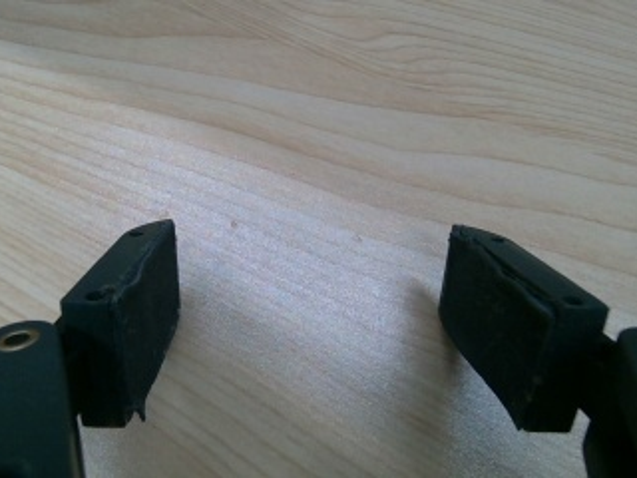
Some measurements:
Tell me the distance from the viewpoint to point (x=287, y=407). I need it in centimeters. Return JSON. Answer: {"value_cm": 9.5}
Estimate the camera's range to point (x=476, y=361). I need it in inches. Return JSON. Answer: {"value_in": 3.3}
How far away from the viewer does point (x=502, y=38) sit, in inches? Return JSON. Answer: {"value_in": 6.5}
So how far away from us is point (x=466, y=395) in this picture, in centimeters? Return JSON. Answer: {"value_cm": 10.0}
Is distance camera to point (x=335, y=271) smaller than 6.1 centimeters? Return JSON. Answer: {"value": false}
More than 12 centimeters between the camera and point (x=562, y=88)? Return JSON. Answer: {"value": true}
